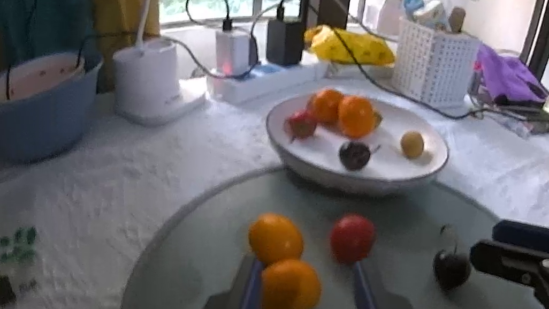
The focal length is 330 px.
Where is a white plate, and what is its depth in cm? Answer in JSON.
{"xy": [307, 163], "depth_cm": 24.7}
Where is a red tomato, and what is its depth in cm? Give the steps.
Pixel: (351, 238)
Endpoints: (343, 264), (359, 215)
Size in pixels = sqrt((359 - 343)**2 + (264 - 215)**2) = 52 px
Physical size ~ 3.4 cm
Depth = focal length * physical size / size in pixels = 330 * 3.4 / 52 = 21.6 cm
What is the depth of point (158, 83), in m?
0.354
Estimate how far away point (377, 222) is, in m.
0.252
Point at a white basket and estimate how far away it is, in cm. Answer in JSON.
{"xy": [436, 69], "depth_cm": 40.3}
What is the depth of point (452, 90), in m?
0.436
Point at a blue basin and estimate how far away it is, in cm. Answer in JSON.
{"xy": [35, 99], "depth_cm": 20.2}
